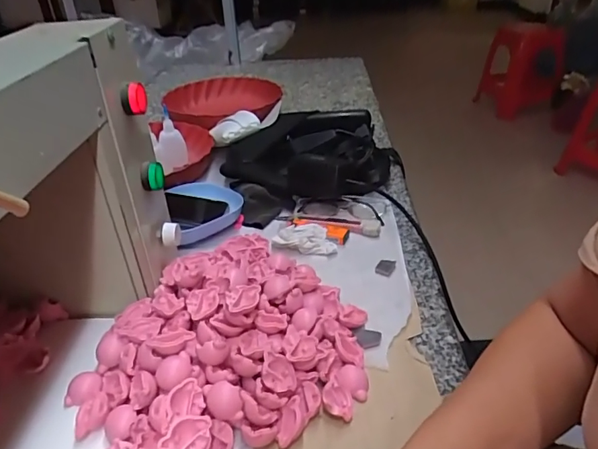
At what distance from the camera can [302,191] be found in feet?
2.109

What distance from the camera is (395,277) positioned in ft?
1.723

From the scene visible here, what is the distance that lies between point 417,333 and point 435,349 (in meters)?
0.024

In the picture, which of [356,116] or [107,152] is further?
[356,116]

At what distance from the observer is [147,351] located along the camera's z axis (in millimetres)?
379

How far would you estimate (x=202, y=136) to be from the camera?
819 millimetres

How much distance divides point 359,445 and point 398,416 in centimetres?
4.1

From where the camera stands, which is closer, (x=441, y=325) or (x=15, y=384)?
(x=15, y=384)

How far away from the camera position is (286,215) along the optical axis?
25.57 inches

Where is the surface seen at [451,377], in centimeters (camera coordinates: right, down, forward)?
(13.6, 13.6, 41.3)

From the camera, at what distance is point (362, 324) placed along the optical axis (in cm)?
46.0

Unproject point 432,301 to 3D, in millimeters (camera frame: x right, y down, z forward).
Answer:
(142, 82, 495)

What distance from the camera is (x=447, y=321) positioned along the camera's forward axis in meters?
0.470

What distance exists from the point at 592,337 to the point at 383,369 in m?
0.168

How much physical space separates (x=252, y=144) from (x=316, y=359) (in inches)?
16.27

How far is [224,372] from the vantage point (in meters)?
0.373

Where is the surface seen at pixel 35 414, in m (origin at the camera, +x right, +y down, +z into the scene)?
(-0.216, 0.156, 0.380)

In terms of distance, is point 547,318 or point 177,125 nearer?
point 547,318

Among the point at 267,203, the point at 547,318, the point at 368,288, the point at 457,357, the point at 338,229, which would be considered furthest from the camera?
the point at 267,203

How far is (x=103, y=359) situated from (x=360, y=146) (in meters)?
0.484

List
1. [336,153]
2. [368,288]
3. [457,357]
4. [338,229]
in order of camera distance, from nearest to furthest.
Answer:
1. [457,357]
2. [368,288]
3. [338,229]
4. [336,153]

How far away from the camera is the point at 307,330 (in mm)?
429

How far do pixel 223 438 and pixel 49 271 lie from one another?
23.9cm
